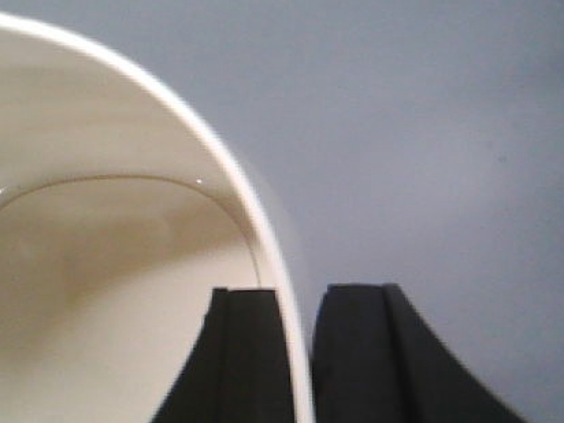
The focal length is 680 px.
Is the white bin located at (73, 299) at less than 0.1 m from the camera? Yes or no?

no

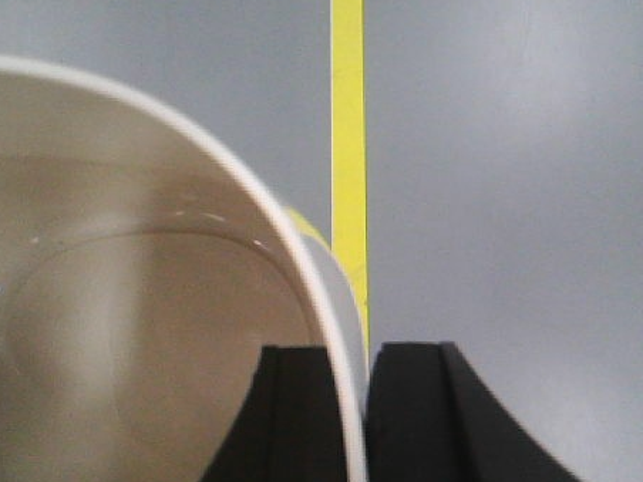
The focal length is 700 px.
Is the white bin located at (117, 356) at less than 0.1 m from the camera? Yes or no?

no

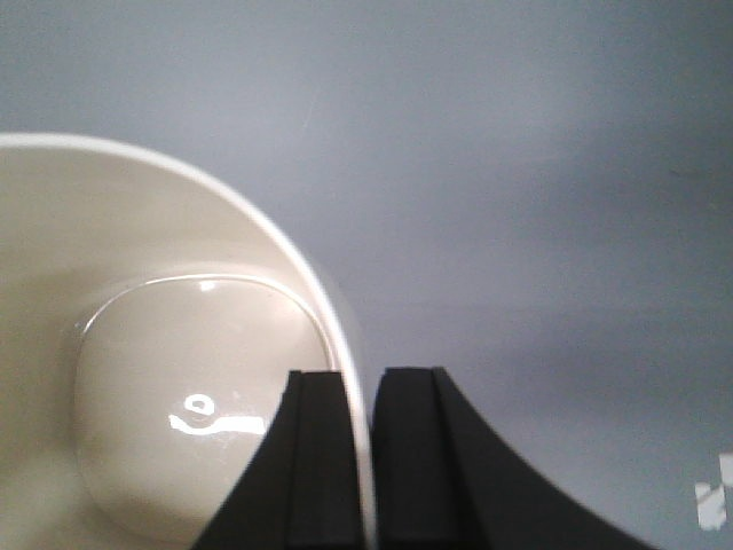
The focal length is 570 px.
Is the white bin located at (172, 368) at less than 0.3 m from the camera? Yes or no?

yes

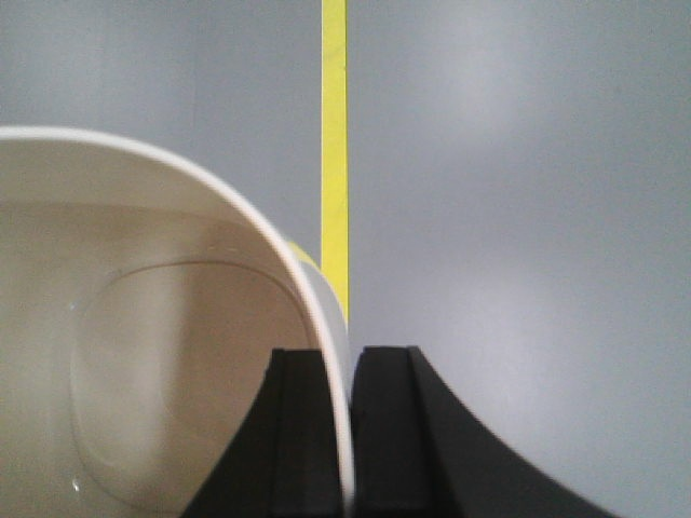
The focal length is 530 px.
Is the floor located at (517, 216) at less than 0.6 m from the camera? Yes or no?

no

